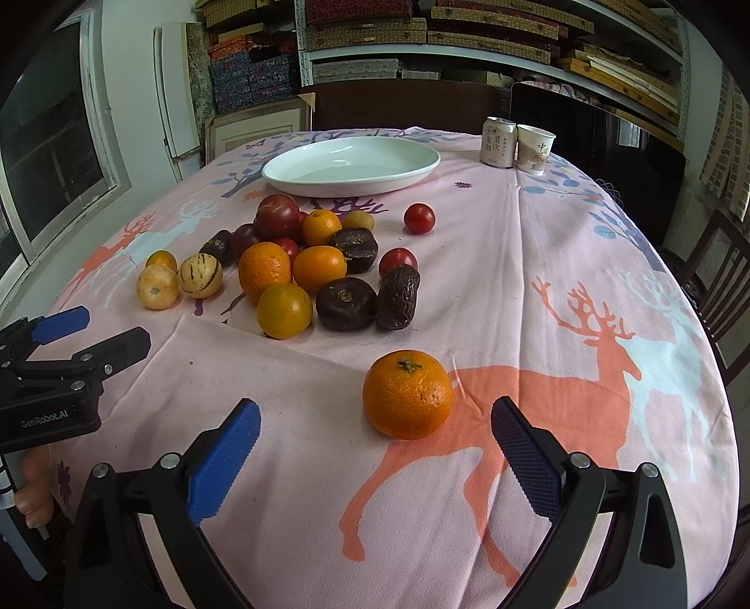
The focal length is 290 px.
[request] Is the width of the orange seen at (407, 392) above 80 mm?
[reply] no
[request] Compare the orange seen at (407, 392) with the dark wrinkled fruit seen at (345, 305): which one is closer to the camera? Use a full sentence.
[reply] Between the orange seen at (407, 392) and the dark wrinkled fruit seen at (345, 305), the one more in the foreground is the orange.
